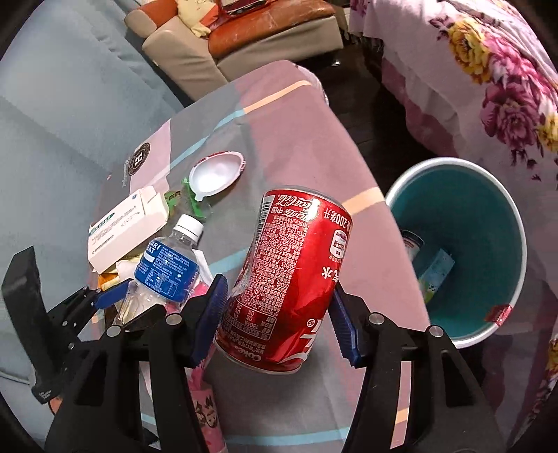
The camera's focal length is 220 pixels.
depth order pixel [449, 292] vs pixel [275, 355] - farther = pixel [449, 292]
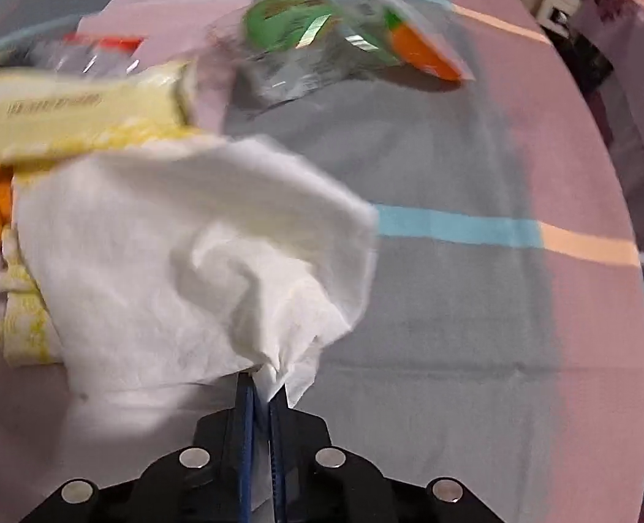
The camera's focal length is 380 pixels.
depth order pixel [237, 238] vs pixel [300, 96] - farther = pixel [300, 96]
